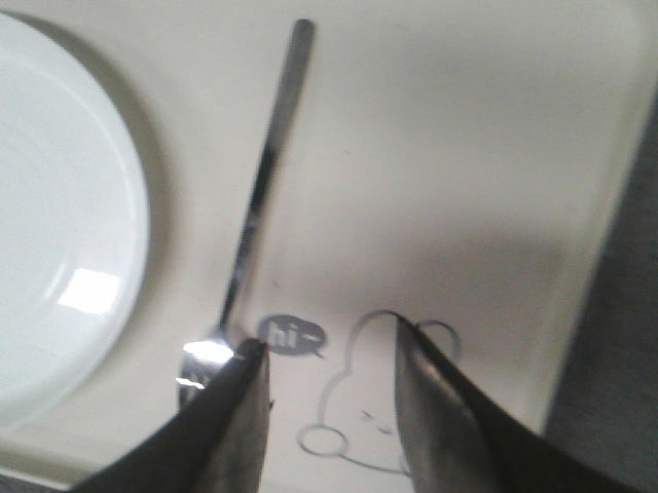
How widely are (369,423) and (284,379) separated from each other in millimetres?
42

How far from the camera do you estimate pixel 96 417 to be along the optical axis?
223 millimetres

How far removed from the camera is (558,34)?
0.698 feet

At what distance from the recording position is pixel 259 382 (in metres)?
0.096

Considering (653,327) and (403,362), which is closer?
(403,362)

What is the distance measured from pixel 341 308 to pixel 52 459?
0.464 ft

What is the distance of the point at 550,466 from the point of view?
0.065 meters

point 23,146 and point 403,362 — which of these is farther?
point 23,146

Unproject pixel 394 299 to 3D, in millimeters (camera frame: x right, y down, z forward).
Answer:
(30, 28, 220)

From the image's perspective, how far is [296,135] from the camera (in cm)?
21.8

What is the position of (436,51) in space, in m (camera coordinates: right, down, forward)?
(0.047, -0.077, 0.215)

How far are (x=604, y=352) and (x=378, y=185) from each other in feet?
0.397

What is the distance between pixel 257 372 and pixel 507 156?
16.1cm

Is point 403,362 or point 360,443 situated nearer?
point 403,362

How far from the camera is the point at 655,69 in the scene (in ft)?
0.671

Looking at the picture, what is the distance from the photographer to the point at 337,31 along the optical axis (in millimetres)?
215

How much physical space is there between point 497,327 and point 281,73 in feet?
0.469

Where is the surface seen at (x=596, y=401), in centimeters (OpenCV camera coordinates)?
(11.7, 7.2, 22.1)

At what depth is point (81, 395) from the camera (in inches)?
8.78

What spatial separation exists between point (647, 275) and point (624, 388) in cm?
5.0

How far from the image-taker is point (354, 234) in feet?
0.718
